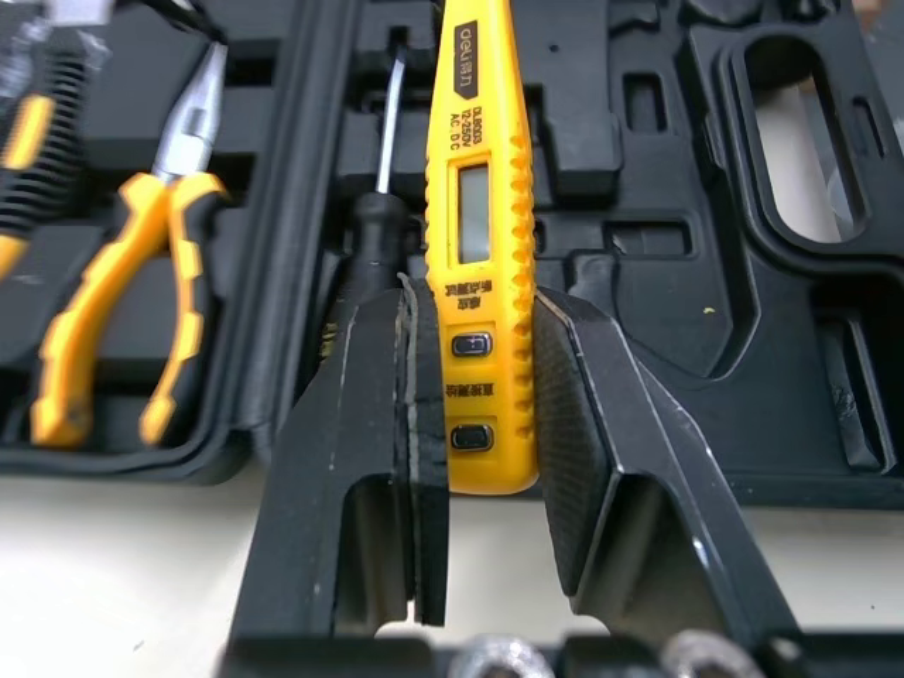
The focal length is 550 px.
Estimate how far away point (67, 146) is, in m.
0.20
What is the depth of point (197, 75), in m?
0.21
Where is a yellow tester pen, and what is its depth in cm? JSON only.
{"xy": [480, 212], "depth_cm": 9.6}
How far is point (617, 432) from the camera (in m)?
0.06
